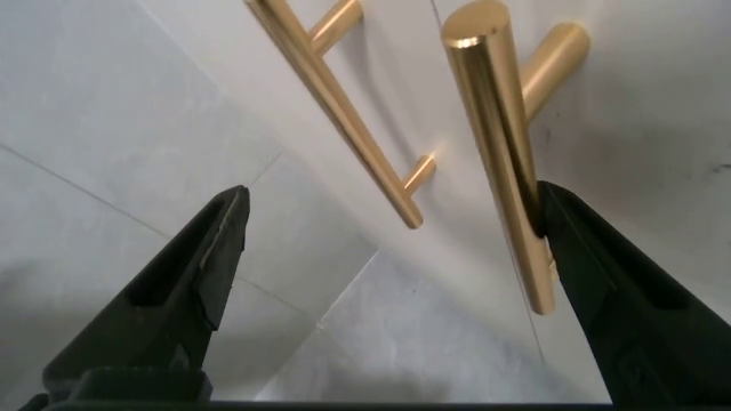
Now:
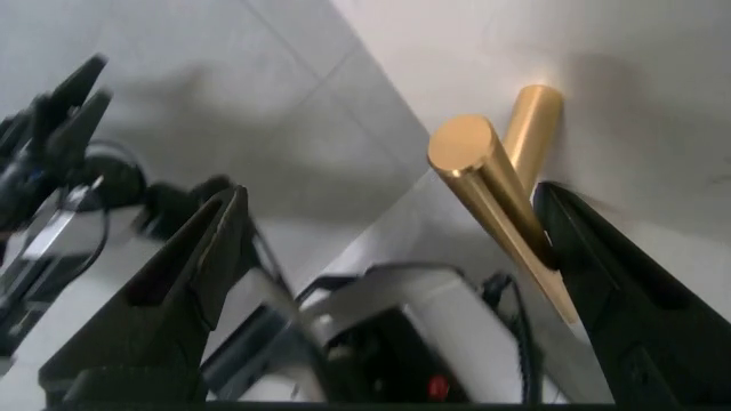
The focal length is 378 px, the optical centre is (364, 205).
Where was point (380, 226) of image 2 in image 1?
[285, 379]
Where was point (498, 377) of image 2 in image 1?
out of view
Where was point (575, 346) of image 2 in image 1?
out of view
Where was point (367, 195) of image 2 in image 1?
[263, 350]
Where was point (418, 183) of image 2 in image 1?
[319, 323]
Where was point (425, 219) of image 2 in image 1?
[330, 366]
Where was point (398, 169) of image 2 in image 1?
[293, 317]
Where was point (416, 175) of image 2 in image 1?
[315, 316]
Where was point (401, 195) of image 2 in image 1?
[303, 340]
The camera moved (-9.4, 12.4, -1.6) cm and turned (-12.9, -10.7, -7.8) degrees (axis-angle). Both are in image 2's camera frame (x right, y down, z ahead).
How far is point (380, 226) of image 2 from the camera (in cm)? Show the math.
Same point in image 1: (285, 379)
Lens distortion: small
Corrected for the turn = (285, 379) rotated by (12.9, 10.7, 7.8) degrees = (345, 275)
Parallax in y = 275 - 226 = 49 px
Pixels from centre = 275 - 205 = 70 px
Depth = (focal length * move down - pixels from centre * move ahead) / parallax = (378 * 12.4 - 70 * (-1.6)) / 49 = (4687.2 - (-112)) / 49 = 4799.2 / 49 = 97.9 cm
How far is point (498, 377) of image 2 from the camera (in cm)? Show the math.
Same point in image 1: out of view, so can't triangulate
Estimated depth: about 68.2 cm
